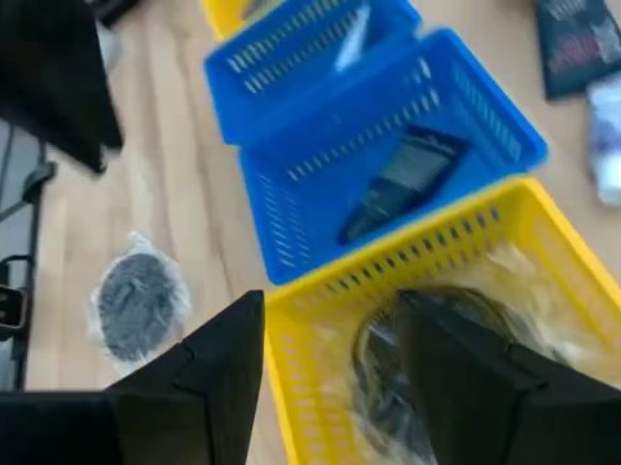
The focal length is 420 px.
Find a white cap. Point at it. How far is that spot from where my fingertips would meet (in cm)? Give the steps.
Where the fingertips would meet: pixel (328, 305), depth ≈ 10.9 cm
White cap: pixel (617, 173), depth ≈ 20.6 cm
Forward = object depth - fingertip depth = 20.6 - 10.9 = 9.7 cm
Right of the fingertips ≈ 15.4 cm
Down from the fingertips ≈ -4.9 cm
Straight-line distance = sqrt(forward^2 + right^2 + down^2) = sqrt(9.7^2 + 15.4^2 + (-4.9)^2) = 18.8 cm
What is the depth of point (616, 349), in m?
0.16
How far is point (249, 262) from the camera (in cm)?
31.9
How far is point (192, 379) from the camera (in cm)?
6.1
